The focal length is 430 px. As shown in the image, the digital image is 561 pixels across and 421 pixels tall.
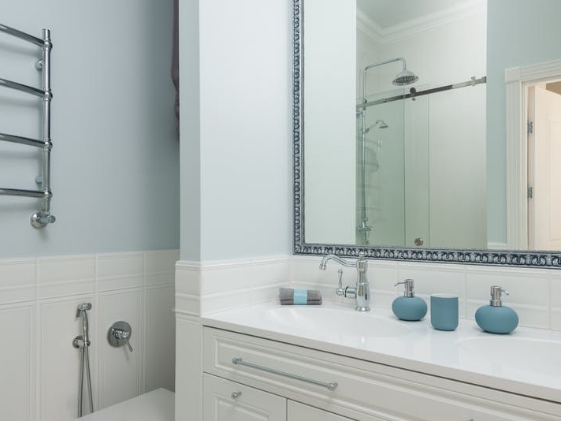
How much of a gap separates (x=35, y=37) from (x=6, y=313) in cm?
96

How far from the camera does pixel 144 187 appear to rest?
1.90m

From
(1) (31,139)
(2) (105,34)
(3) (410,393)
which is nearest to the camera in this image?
(3) (410,393)

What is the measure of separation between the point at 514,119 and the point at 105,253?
1561 millimetres

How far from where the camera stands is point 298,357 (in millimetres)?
1069

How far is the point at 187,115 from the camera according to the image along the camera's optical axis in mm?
1417

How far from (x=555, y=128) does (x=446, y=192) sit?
1.15ft

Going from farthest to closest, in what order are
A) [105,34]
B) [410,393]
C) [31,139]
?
[105,34] > [31,139] > [410,393]

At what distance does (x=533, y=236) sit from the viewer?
3.76 ft

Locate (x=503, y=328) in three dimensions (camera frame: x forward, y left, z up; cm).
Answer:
(103, -56, -30)

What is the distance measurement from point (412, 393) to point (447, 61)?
103 centimetres

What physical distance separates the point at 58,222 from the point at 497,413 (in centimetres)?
153

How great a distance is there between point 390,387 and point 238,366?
49cm

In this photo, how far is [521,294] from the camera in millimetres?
1126

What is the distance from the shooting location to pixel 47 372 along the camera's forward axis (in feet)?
5.20

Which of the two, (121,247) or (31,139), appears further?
(121,247)

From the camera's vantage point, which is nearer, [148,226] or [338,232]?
[338,232]

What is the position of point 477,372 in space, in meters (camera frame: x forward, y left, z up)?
(0.77, -0.37, -0.31)

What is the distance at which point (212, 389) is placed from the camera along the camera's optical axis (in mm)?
1290

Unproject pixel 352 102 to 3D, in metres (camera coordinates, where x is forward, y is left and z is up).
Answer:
(1.62, -0.28, 0.41)

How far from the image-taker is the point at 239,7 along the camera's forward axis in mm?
1508

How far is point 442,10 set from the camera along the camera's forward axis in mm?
1368

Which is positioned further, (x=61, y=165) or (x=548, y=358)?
(x=61, y=165)
